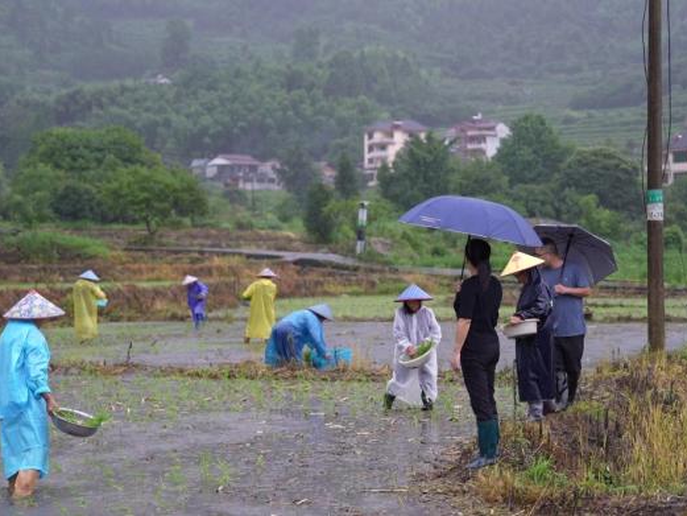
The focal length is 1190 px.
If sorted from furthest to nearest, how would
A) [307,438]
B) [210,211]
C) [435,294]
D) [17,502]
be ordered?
[210,211]
[435,294]
[307,438]
[17,502]

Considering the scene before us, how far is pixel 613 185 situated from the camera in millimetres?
71318

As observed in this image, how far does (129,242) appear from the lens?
52.3 meters

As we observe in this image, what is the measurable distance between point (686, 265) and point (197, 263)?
18.5 m

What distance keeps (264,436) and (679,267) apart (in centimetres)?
3426

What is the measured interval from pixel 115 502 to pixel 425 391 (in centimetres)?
489

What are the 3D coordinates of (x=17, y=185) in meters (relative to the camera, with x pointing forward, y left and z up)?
(67.10, 18.44, 4.11)

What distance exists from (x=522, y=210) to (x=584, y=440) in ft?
206

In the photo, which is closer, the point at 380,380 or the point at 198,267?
the point at 380,380

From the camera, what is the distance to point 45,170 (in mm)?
69551

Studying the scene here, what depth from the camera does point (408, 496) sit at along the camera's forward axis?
9069 mm

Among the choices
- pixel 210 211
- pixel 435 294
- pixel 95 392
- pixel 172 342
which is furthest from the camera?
pixel 210 211

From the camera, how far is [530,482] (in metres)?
8.98

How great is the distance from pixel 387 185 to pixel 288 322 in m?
61.4

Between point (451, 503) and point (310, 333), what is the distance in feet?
24.7

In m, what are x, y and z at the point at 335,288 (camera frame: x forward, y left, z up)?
(35.50, 0.24, -0.91)

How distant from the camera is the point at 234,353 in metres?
20.3

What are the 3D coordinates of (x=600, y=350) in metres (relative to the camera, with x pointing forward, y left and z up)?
(19.90, -4.29, -1.54)

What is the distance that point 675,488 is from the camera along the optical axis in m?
8.65

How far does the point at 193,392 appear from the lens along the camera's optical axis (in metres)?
15.0

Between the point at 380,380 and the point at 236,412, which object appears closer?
the point at 236,412

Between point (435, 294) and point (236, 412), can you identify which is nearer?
point (236, 412)

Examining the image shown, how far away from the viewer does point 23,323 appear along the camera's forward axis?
9.54 metres
